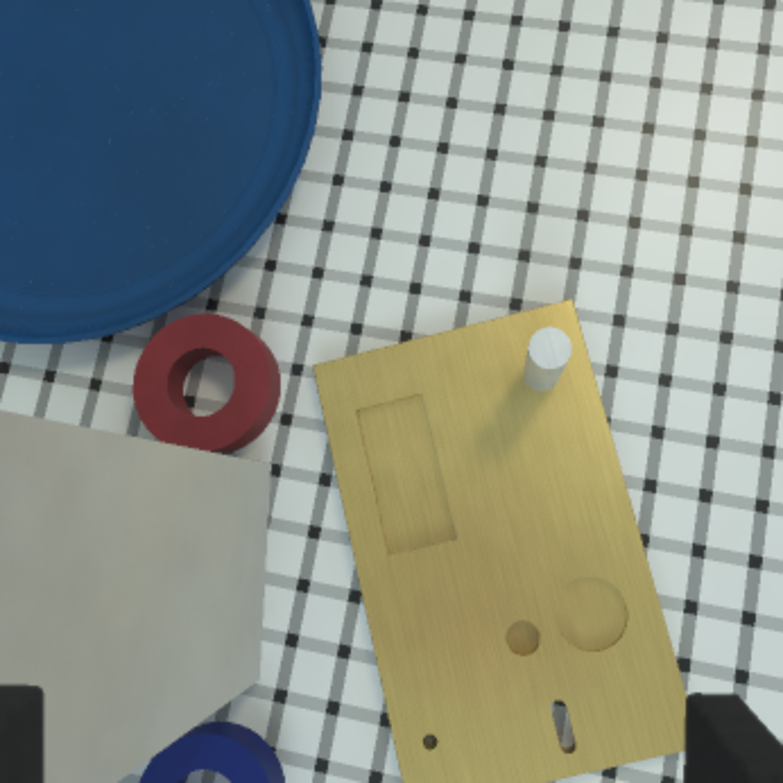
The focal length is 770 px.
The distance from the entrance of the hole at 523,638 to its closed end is 7 mm.
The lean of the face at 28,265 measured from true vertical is 90 deg.
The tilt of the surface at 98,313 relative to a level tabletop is 21 deg.
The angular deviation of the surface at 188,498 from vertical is 0 deg.
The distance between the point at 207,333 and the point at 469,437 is 130 mm.
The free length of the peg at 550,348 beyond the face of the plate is 56 mm.
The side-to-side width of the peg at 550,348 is 16 mm.
